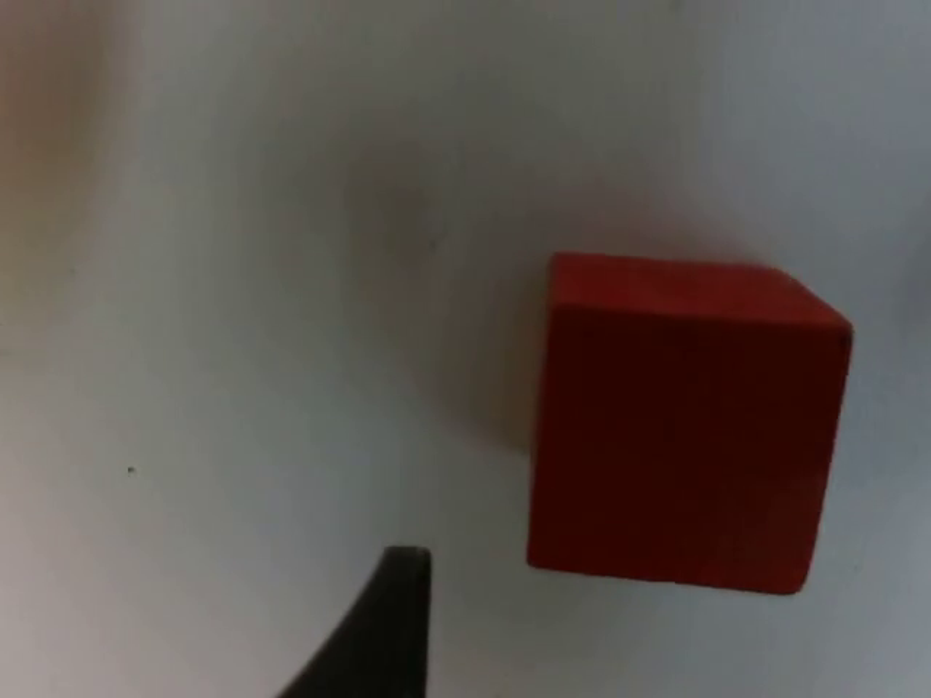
The cube seen at 685,423 has a width of 2.0 inches.
The camera sees the cube seen at 685,423 at a depth of 6.0 inches.
